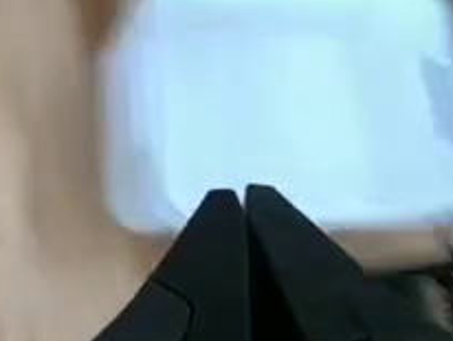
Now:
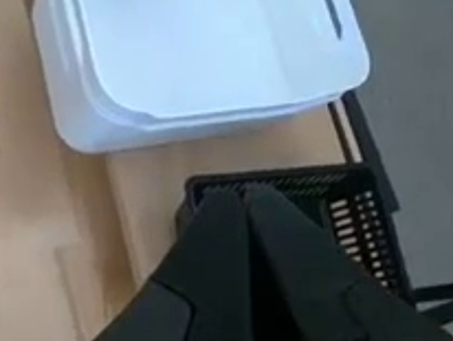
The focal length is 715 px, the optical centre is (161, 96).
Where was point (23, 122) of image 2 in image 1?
[83, 191]
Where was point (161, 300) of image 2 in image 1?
on the gripper
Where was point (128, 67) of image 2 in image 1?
[208, 147]
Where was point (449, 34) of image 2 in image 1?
out of view
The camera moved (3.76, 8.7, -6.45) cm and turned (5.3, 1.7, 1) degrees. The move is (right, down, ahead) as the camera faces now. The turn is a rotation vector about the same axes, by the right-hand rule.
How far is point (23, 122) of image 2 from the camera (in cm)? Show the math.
In image 1: (83, 191)
Lens distortion: small
Without the rotation = (83, 191) rotated by (-5.3, -1.7, -1) degrees = (62, 261)
Disparity in y = 261 - 122 = 139 px
Pixels from centre = 261 - 96 = 165 px
Depth = (focal length * move down - pixels from centre * move ahead) / disparity = (715 * 8.7 - 165 * (-6.45)) / 139 = (6220.5 - (-1064.25)) / 139 = 7284.75 / 139 = 52.4 cm
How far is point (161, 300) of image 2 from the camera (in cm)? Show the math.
In image 1: it moves with the camera, so can't triangulate
Estimated depth: about 6.9 cm
